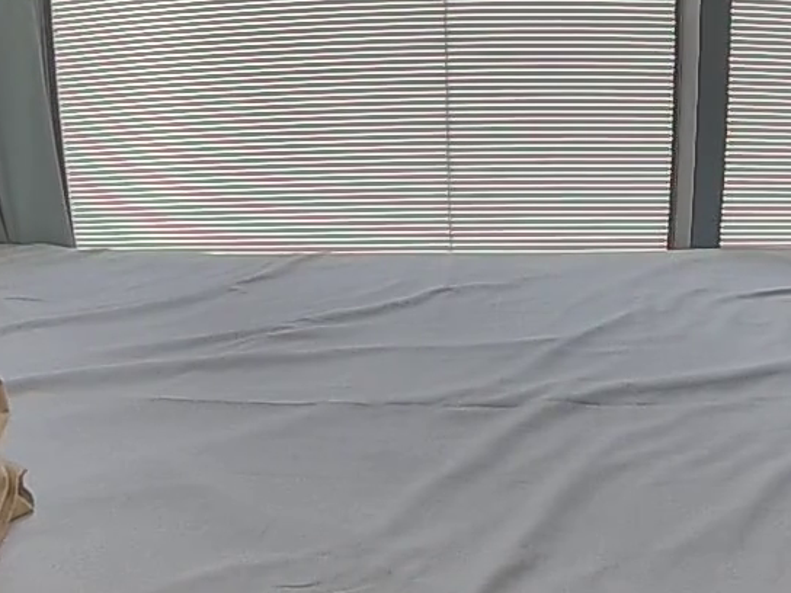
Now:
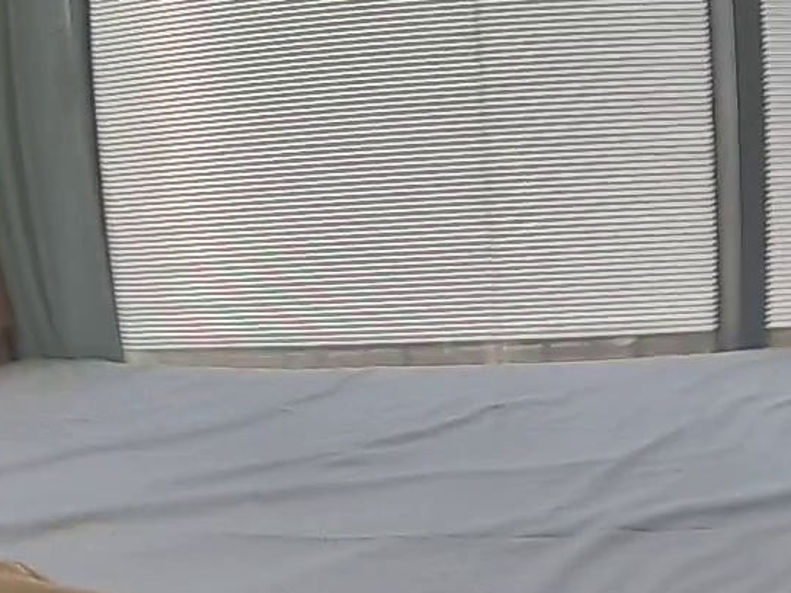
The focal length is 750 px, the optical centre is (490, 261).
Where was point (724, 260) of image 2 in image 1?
[679, 176]
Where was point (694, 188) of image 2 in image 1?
[653, 105]
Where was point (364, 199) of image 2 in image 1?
[321, 95]
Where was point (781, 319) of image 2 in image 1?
[733, 236]
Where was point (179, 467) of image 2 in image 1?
[123, 344]
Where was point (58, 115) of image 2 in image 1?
out of view
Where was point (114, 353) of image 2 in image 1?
[62, 239]
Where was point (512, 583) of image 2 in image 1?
[452, 451]
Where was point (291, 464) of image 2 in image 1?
[236, 343]
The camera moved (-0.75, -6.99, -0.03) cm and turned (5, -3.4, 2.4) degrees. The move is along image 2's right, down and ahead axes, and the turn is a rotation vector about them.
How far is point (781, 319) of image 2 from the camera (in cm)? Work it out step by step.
Same point in image 1: (733, 236)
Lens distortion: too large to triangulate
Depth ≈ 148.4 cm
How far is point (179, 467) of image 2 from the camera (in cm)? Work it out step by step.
Same point in image 1: (123, 344)
Lens distortion: too large to triangulate
Depth ≈ 101.5 cm
